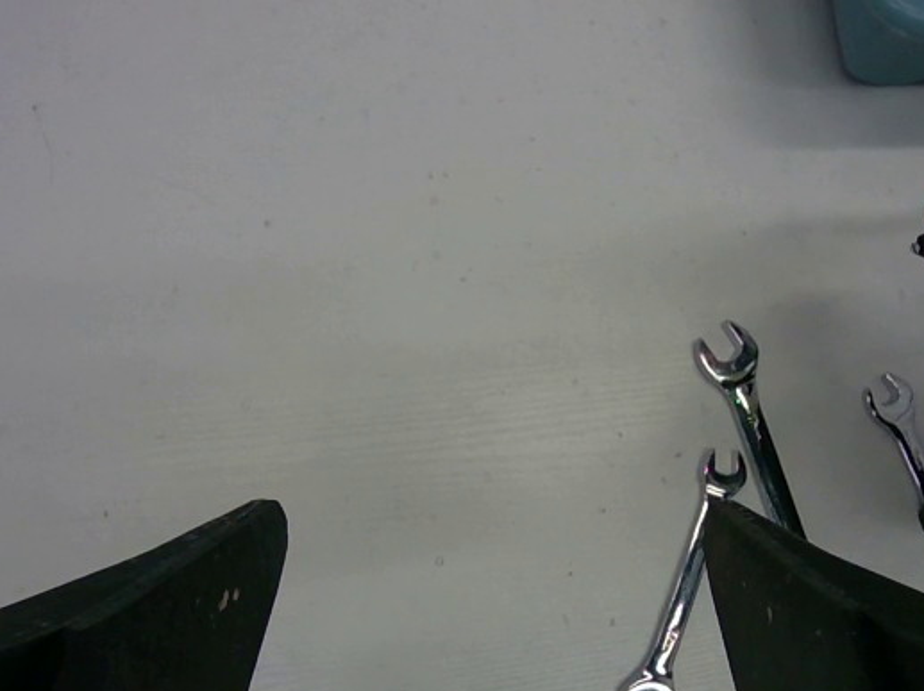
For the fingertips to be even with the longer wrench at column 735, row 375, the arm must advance eighteen centimetres.
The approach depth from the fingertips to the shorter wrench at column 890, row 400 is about eighteen centimetres.
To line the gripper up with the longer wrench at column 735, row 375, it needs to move twelve centimetres to the right.
